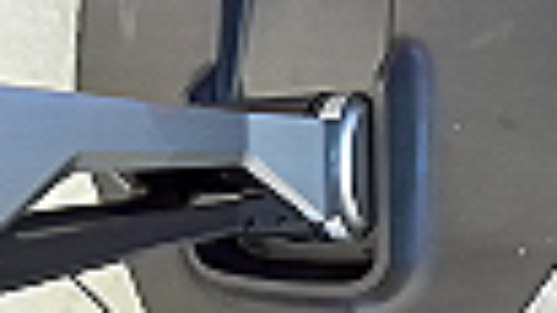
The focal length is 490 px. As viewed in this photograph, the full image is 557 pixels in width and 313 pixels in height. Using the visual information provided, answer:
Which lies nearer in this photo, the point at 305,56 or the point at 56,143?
the point at 56,143

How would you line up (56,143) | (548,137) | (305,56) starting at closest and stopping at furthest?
(56,143), (548,137), (305,56)

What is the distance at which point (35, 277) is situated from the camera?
198mm

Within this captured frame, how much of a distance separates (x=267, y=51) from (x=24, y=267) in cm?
39.5

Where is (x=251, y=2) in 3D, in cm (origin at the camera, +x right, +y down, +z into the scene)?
(-2.8, -17.2, 57.0)

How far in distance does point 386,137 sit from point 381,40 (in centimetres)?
12.8

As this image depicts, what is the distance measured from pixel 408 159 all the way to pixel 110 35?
16.23 inches

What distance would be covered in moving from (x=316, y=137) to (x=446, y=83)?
0.133 meters

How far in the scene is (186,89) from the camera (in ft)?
1.760

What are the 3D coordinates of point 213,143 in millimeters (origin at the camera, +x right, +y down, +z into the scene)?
(-34, -7, 273)

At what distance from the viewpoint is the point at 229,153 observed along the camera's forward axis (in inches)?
11.18

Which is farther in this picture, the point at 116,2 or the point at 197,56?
the point at 116,2

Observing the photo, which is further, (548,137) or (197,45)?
(197,45)

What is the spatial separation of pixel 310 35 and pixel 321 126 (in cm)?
20.0

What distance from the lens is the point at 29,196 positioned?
18.4cm

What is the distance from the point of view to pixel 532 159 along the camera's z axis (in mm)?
358

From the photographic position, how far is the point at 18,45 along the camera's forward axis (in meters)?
1.126

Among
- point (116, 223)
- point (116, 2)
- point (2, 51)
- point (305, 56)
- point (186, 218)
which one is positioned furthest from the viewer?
point (2, 51)

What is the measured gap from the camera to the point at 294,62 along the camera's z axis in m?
0.527

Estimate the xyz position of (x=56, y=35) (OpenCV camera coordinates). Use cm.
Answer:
(-43.1, -23.9, 105.5)

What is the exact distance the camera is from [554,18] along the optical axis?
364 millimetres

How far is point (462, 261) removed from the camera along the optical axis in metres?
0.373

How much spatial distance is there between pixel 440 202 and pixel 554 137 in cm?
10.0
